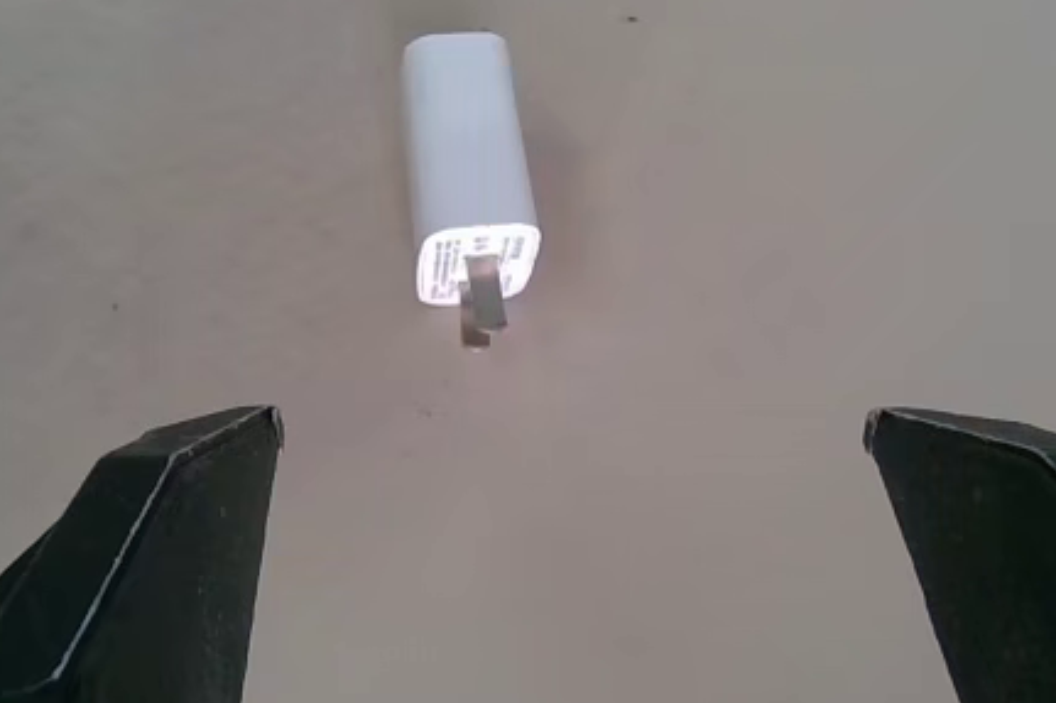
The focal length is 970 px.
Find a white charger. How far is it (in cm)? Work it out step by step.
Position in the image: (476, 229)
Opposite edges: (413, 194), (530, 185)
Size in pixels = sqrt((530 - 413)^2 + (194 - 185)^2) = 117 px
Physical size: about 2.4 cm
Depth = focal length * physical size / size in pixels = 970 * 2.4 / 117 = 19.9 cm
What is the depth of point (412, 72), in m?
0.207
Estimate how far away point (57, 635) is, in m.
0.061
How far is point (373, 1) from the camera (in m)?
0.248
